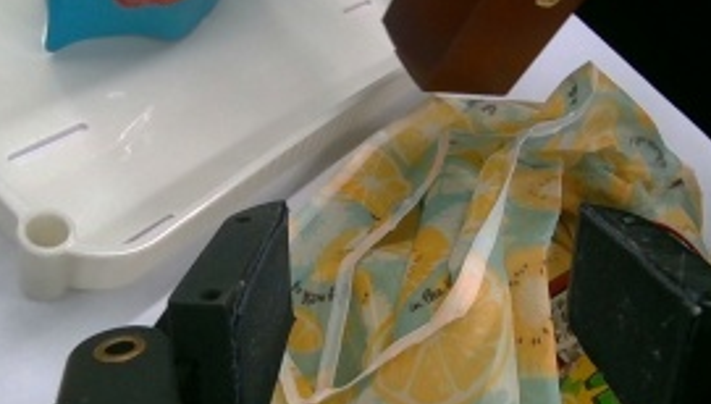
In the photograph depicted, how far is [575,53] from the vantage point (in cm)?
52.3

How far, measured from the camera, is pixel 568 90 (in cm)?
29.4

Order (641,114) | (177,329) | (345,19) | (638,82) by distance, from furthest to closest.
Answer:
(638,82) > (345,19) > (641,114) > (177,329)

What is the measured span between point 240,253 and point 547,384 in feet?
0.410

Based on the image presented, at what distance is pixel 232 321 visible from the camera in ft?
0.239

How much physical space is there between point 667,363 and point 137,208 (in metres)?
0.216

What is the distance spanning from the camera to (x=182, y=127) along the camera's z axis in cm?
27.7

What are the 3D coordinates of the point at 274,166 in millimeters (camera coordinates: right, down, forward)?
(-36, -15, 255)

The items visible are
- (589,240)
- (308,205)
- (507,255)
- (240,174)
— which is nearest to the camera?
(589,240)

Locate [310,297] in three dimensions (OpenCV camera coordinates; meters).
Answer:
(-0.018, 0.038, 0.226)

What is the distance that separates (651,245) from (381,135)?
8.57 inches

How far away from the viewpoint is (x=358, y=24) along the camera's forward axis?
15.37 inches

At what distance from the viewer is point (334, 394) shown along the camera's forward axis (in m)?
0.187

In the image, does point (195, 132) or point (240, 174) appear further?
point (195, 132)

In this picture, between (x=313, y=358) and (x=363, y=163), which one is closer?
(x=313, y=358)

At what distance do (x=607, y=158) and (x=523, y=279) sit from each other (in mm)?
158

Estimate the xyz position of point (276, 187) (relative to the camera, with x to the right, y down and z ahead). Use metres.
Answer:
(-0.038, -0.007, 0.282)

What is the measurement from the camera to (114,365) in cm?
6.6

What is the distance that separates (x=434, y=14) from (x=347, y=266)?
0.109 meters

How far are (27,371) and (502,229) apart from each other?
170 mm

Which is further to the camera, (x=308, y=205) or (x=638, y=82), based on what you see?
(x=638, y=82)

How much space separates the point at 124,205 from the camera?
0.789 feet

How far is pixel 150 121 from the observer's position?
0.271 m
